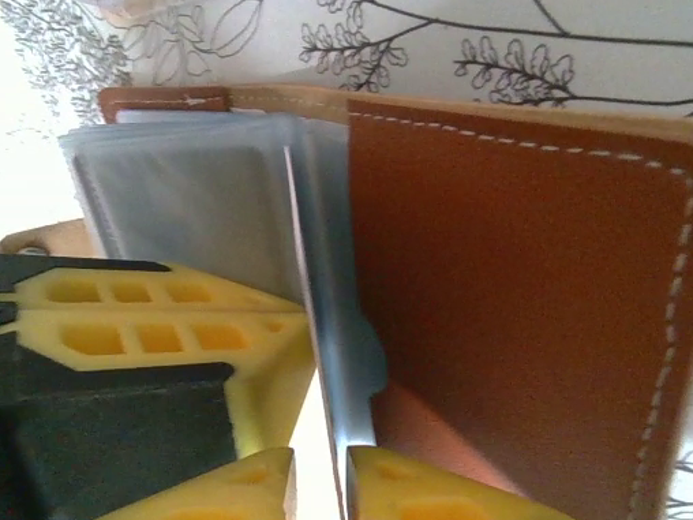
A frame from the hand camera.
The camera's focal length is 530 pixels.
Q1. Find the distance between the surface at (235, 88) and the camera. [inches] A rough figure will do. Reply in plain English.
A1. Depth: 5 in.

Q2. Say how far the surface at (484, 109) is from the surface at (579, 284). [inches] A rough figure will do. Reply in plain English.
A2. roughly 1 in

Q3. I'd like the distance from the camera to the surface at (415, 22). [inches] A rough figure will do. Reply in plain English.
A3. The depth is 4 in.

